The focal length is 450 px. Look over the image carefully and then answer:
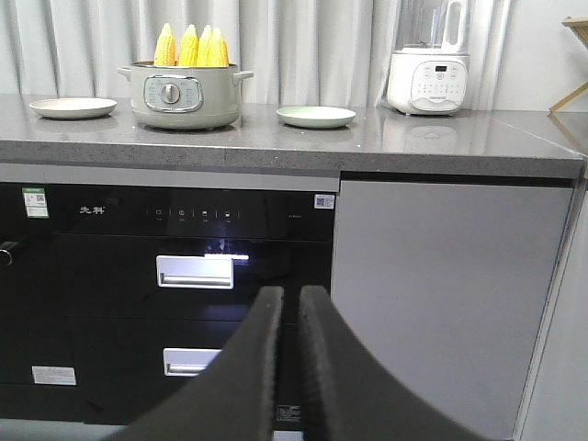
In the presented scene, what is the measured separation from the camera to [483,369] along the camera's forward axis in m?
1.061

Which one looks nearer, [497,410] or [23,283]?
[23,283]

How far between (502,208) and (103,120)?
2.991 feet

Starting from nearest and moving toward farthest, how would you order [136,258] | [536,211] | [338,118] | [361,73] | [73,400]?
[536,211], [136,258], [338,118], [73,400], [361,73]

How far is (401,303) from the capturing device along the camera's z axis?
1.002m

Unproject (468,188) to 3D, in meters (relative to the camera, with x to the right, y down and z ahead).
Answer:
(0.343, -0.036, 0.901)

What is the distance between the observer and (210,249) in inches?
38.18

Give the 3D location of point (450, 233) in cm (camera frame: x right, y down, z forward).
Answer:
(32.1, 5.5, 93.8)

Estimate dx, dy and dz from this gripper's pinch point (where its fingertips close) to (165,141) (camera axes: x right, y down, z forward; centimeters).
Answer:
(-25.3, -16.0, 78.5)

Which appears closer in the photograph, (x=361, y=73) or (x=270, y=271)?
(x=270, y=271)

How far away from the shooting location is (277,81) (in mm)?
1443

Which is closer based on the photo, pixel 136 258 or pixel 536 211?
pixel 536 211

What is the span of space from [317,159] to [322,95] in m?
0.649

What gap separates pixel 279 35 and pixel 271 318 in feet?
4.639

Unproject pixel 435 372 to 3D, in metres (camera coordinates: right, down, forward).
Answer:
(0.330, 0.385, 1.068)

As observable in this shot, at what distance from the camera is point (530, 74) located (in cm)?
142.5

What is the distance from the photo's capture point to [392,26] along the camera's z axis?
53.80 inches

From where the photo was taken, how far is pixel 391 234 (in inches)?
37.09

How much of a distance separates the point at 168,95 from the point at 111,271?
0.399 m

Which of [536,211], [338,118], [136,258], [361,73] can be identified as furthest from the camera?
[361,73]

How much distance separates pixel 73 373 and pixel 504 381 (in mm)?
1014

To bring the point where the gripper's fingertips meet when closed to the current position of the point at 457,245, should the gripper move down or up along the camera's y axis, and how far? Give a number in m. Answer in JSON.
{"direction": "down", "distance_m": 0.050}

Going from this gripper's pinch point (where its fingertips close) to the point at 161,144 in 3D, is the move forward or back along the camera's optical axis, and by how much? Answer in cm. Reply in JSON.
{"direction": "forward", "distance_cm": 76.1}

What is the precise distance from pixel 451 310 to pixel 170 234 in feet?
2.064

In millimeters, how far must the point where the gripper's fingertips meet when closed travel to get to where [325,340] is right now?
32

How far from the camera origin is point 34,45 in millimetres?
1438

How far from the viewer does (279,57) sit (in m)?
1.424
